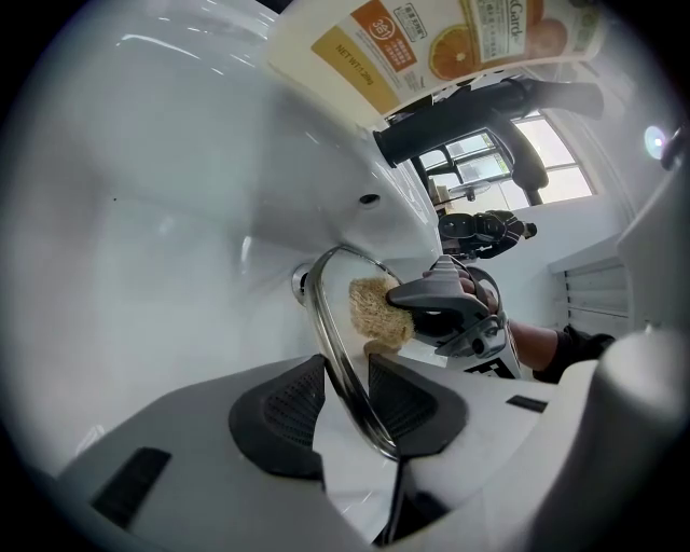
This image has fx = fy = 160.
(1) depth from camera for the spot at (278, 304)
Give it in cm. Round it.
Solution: 17 cm from the camera.
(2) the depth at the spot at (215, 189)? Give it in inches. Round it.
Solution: Around 4 in.
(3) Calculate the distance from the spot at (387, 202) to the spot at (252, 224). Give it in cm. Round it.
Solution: ~14 cm
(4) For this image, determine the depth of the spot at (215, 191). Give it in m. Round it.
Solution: The camera is 0.10 m from the spot at (215, 191).
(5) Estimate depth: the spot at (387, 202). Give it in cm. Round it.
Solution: It's 17 cm away.
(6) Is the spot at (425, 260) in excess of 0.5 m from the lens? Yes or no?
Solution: no
